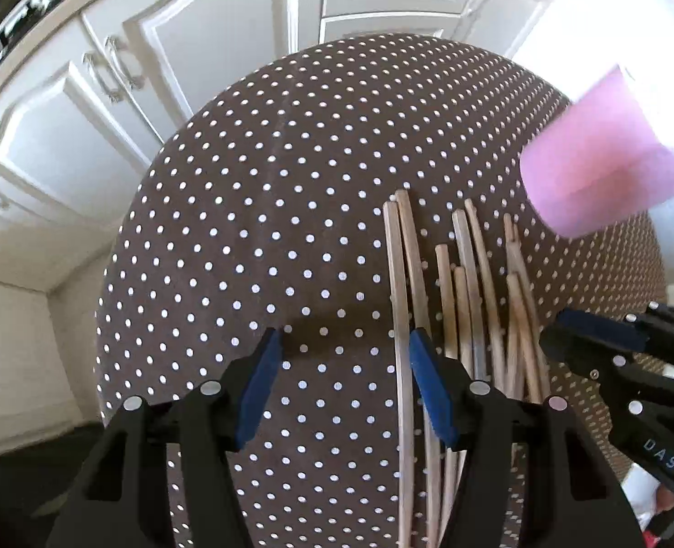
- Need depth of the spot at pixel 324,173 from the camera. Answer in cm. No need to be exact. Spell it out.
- Thirteen centimetres.
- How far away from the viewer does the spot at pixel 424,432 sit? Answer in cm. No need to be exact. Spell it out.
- Twelve centimetres.
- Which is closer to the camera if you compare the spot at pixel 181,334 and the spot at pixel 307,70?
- The spot at pixel 181,334.
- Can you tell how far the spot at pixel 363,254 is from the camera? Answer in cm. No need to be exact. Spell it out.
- Thirteen centimetres.
